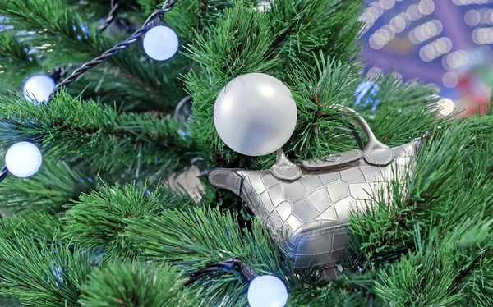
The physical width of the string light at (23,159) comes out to 1.0in.
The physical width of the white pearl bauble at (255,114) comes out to 2.2in.
